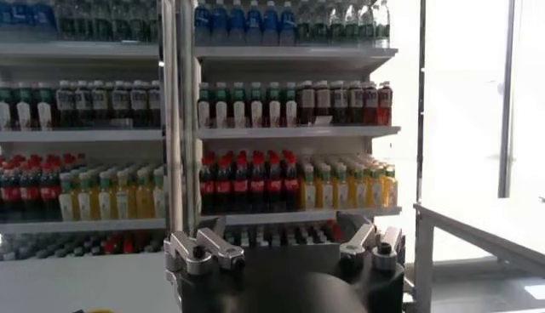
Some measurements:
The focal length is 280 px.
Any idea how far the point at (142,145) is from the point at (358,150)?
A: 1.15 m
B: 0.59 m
A
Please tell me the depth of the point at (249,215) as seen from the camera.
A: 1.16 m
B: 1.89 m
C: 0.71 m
A
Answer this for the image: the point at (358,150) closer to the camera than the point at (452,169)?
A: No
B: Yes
B
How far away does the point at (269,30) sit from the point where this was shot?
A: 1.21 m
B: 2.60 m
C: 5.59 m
A
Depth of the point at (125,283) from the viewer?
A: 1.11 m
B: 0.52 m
B
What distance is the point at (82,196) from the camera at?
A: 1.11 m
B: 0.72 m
A
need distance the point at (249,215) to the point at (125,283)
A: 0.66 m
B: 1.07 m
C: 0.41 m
A
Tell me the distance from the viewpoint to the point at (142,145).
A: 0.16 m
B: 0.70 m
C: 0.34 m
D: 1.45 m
D
